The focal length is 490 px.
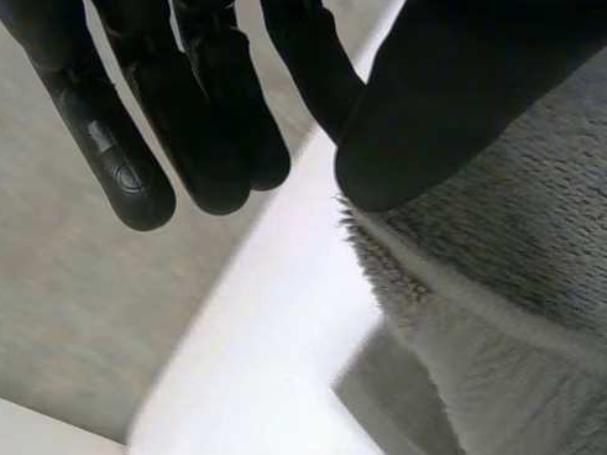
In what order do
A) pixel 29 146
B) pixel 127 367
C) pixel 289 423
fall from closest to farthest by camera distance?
pixel 289 423
pixel 29 146
pixel 127 367

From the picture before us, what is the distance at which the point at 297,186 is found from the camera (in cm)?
71.9

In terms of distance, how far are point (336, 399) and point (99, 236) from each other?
43.4 cm

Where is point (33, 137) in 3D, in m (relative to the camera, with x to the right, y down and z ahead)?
(-0.358, -0.119, 0.618)

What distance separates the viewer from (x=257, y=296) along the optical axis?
62.8 centimetres

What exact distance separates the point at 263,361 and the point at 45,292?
0.345 m

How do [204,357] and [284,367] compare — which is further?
[204,357]

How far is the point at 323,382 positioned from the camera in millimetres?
435

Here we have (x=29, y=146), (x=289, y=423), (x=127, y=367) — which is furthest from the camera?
(x=127, y=367)

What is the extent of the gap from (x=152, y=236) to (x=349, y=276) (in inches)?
13.64

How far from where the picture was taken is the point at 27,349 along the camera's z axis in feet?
2.142

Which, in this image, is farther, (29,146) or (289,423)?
(29,146)

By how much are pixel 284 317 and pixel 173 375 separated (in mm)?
260

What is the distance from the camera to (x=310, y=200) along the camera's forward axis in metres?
0.651

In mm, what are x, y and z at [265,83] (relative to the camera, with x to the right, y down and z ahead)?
(-60, -224, 750)

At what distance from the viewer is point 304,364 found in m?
0.470

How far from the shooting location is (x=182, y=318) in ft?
2.449

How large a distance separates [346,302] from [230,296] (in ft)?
0.888

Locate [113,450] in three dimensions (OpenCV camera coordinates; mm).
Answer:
(-273, 321, 679)

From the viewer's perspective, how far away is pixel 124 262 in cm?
69.5

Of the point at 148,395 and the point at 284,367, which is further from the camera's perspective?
the point at 148,395

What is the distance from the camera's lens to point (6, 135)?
0.604m

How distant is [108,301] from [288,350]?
13.03 inches
